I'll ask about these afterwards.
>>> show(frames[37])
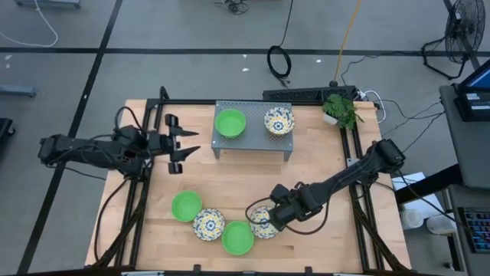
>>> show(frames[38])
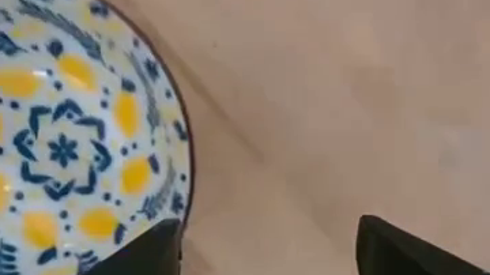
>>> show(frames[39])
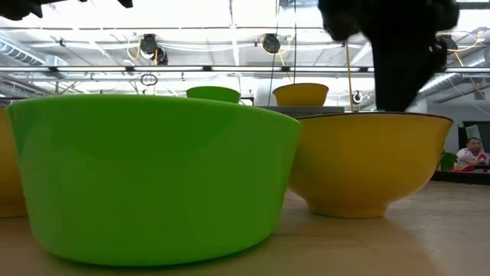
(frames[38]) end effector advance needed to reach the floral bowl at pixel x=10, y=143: 78 mm.
